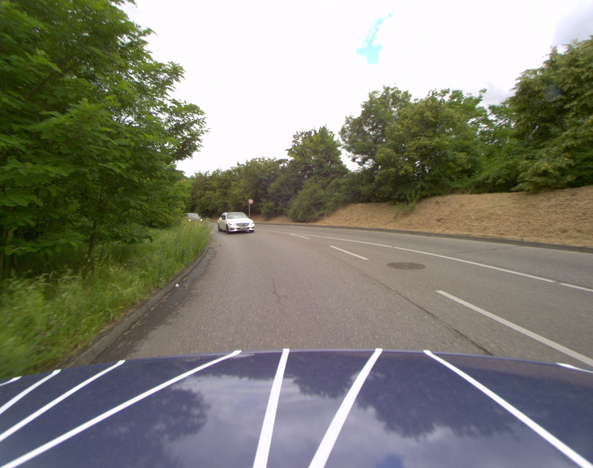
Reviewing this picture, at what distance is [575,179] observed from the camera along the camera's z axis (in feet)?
38.0

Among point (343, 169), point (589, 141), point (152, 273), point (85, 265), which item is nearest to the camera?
point (152, 273)

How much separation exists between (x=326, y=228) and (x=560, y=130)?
1280cm

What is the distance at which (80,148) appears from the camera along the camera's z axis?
330 centimetres

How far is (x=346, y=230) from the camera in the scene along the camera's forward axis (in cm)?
1760

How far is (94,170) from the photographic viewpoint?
4.10 m

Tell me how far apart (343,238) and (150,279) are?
31.6ft

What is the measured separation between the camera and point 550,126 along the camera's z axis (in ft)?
43.1

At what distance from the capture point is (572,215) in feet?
33.6

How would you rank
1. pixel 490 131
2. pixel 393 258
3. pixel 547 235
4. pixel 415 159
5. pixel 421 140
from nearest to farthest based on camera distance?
pixel 393 258, pixel 547 235, pixel 415 159, pixel 421 140, pixel 490 131

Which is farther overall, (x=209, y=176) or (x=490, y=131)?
(x=209, y=176)

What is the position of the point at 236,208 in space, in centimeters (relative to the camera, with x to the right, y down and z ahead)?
(-859, -374, 3871)

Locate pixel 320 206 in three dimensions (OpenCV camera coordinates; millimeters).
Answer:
(2191, -2604, 25313)

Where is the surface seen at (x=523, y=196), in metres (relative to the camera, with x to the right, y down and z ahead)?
(10.33, -1.75, 12.80)

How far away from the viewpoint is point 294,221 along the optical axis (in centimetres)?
2701

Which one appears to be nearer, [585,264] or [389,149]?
[585,264]

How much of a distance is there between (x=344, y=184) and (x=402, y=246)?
15453mm

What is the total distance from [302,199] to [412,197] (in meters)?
10.4

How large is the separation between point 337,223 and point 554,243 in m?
13.2

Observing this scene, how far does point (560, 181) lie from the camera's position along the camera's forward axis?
11.7 metres

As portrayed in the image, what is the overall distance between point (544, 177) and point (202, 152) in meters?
14.6

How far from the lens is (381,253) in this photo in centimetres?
929

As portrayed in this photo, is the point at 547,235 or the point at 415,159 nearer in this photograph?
the point at 547,235
